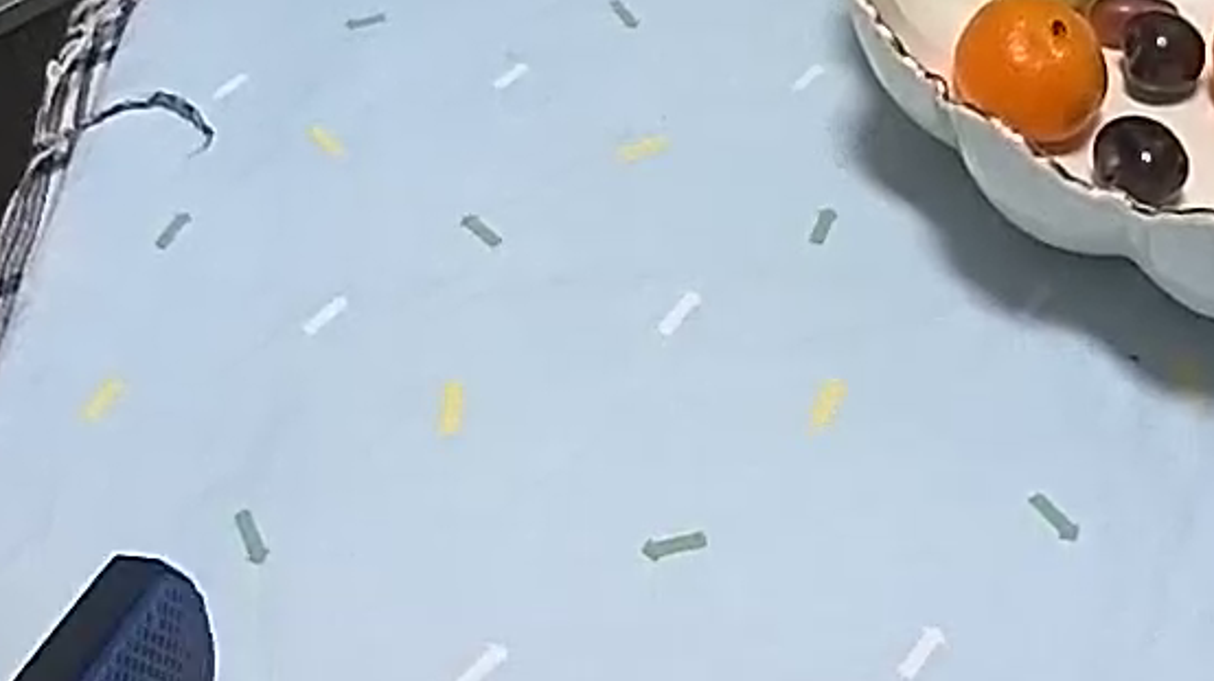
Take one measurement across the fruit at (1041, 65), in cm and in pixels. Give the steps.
True size ≈ 4.6 cm
Opposite edges: (967, 22), (1101, 101)
Size in pixels = √((1101 − 967)² + (101 − 22)²) = 156 px
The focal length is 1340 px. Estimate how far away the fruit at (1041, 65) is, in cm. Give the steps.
Depth = focal length × true size ÷ size in pixels = 1340 × 4.6 ÷ 156 = 39.5 cm
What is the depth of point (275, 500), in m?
0.311
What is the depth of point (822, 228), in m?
0.386
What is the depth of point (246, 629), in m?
0.284
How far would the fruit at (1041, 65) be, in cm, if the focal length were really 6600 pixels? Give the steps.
Depth = focal length × true size ÷ size in pixels = 6600 × 4.6 ÷ 156 = 194.6 cm
